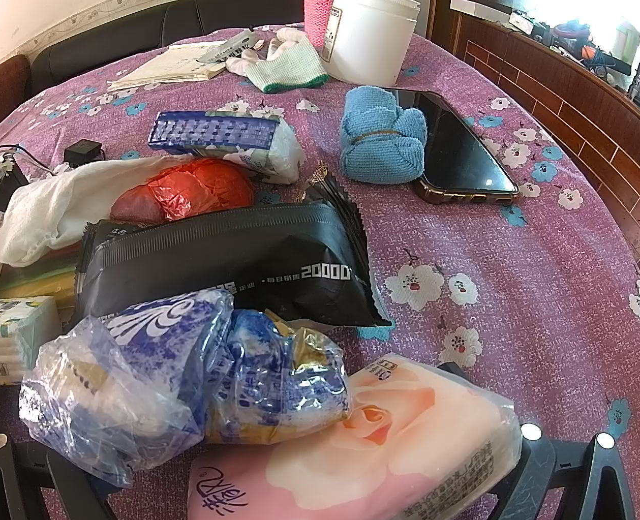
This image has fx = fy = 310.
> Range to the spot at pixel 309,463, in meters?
The spot at pixel 309,463 sits about 0.068 meters away.
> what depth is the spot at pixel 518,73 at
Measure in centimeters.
Roughly 67.5 centimeters from the viewpoint.
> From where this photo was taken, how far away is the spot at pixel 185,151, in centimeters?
It's 13.8 centimeters away.
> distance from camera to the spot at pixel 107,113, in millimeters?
The camera is 266 millimeters from the spot at pixel 107,113.
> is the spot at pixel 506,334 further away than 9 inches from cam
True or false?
False.
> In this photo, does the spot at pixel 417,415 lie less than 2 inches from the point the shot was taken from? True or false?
False.
